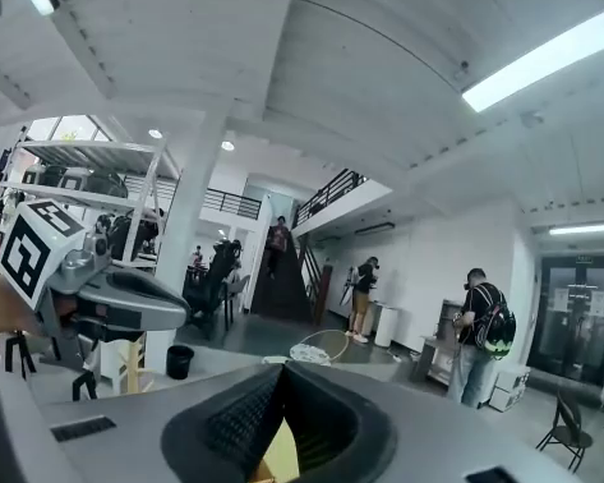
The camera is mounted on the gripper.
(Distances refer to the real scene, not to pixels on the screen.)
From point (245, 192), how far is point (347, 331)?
6.179 meters
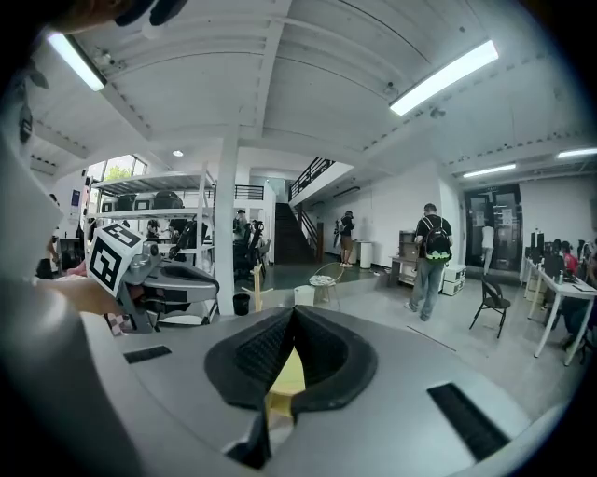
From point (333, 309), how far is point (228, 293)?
1.632 meters
